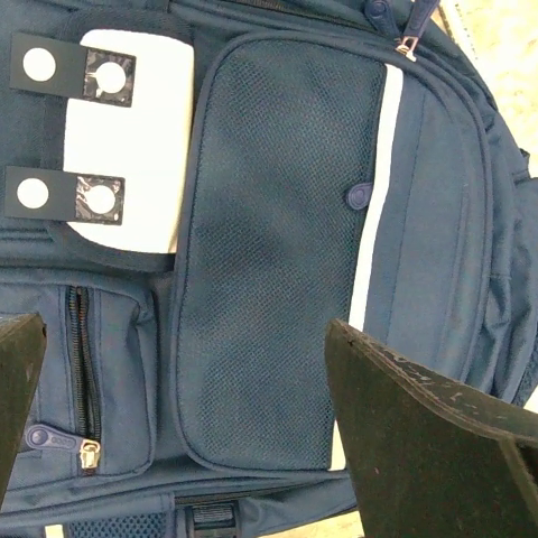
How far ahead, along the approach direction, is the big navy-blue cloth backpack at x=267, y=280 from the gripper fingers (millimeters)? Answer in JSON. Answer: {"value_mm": 84}
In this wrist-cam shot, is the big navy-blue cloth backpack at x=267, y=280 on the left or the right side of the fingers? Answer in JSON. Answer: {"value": "right"}
